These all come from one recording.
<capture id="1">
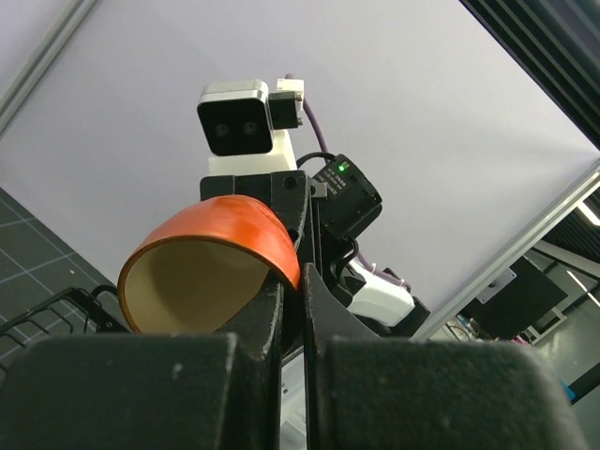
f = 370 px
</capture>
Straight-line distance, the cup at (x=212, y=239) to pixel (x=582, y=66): 2996 mm.
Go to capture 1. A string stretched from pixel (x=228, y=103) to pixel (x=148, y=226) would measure 701 mm.
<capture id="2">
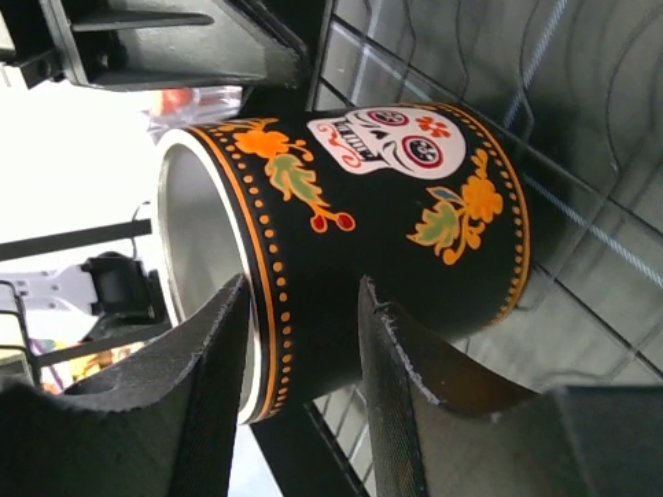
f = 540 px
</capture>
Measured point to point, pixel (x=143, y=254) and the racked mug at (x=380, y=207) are 477 mm apart.
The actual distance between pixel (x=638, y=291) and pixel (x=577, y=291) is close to 25 mm.
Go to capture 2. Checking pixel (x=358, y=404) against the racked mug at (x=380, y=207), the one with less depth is the racked mug at (x=380, y=207).
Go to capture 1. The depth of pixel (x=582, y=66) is 2285 mm.
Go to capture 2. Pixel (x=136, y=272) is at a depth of 553 mm.
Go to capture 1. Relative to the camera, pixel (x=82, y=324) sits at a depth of 657 mm.
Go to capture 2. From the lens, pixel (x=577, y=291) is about 218 mm away.
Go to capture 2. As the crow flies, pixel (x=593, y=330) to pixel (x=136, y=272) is 456 mm.
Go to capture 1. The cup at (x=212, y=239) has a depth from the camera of 114 mm.
